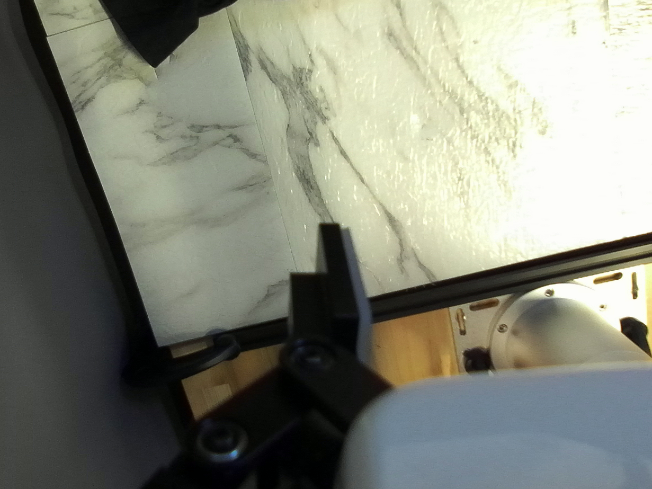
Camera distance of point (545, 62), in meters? 0.518 meters
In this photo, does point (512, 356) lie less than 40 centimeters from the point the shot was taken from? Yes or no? no
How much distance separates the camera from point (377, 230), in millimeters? 556 millimeters
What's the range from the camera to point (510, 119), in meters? 0.531 meters
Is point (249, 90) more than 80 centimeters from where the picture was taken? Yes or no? no
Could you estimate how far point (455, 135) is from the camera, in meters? 0.533 meters
